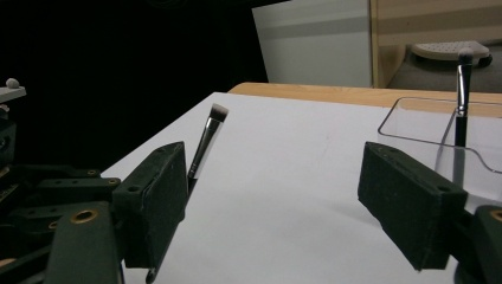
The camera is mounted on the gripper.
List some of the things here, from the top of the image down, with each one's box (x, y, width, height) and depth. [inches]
black makeup brush: [453, 47, 21, 139], 7.7 in
clear plastic container: [378, 97, 124, 115], 9.3 in
black makeup brush: [187, 104, 42, 91], 6.0 in

